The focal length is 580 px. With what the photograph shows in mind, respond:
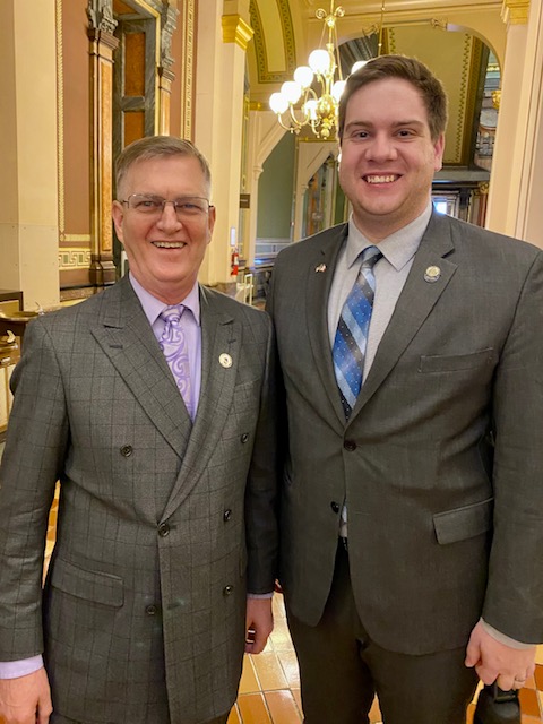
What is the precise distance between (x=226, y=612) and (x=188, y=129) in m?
6.73

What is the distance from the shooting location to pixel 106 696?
1219mm

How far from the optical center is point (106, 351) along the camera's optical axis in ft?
3.89

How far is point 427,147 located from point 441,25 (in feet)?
31.5

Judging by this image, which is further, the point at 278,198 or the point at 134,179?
the point at 278,198

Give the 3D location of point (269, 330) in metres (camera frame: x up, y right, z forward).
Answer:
(0.08, 0.00, 1.43)

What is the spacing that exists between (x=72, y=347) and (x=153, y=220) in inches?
12.7

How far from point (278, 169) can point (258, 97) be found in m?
2.94

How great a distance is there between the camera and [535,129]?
9.66 ft

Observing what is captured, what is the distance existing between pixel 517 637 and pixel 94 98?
5.12 m

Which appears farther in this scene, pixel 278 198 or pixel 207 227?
pixel 278 198

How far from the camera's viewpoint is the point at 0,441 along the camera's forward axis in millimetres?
3754

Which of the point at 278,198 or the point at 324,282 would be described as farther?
the point at 278,198

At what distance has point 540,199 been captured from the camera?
2.90 metres

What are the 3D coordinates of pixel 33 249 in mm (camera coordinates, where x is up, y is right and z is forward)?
(787, -1666, 4062)

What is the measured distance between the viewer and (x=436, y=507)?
4.18 feet

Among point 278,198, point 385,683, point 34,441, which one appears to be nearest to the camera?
point 34,441

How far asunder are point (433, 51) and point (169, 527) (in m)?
14.0

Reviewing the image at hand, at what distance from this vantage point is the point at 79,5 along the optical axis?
185 inches

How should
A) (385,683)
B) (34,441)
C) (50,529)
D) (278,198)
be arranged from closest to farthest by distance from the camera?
(34,441) → (385,683) → (50,529) → (278,198)

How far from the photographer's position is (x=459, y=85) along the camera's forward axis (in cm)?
1343

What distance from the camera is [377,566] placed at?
1.32 meters

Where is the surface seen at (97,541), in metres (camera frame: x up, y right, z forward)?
(-0.37, -0.35, 1.18)
